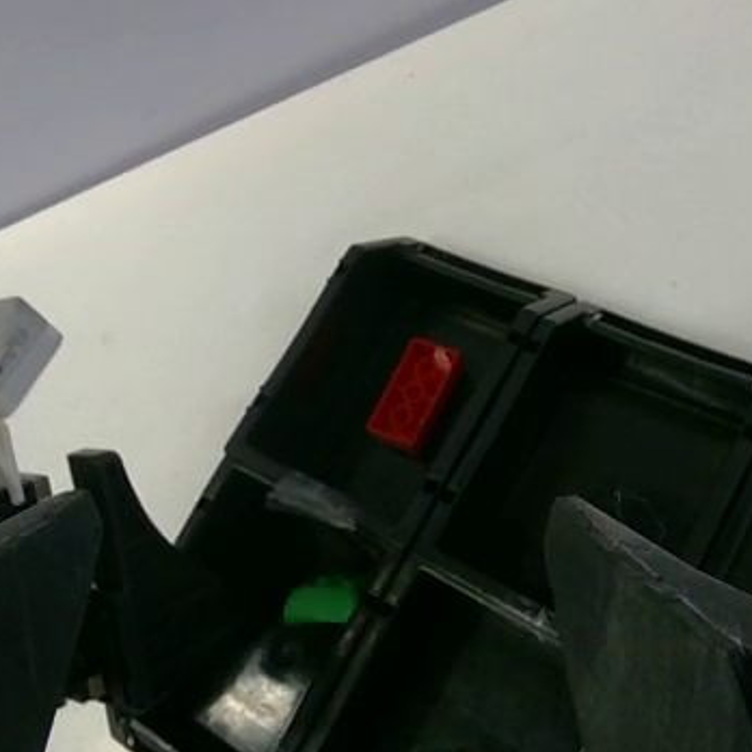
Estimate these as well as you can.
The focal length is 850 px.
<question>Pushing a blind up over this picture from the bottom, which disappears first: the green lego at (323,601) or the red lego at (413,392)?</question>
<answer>the green lego</answer>
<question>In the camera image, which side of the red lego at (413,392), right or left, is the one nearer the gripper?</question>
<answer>left</answer>
